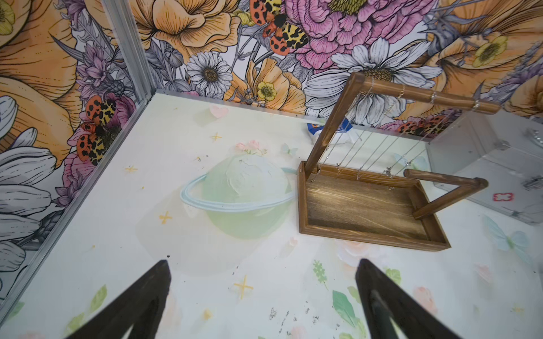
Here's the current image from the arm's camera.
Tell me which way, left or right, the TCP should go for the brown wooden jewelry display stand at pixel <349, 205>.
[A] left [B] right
[B]
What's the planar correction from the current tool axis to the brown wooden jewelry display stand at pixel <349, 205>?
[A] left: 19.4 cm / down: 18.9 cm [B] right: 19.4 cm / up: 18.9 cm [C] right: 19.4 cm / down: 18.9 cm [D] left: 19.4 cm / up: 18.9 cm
[C]
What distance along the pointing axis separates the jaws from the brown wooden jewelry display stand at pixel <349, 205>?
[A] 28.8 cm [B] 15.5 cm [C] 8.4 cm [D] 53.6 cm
[A]
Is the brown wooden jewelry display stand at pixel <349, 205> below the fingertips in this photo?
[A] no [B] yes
[A]
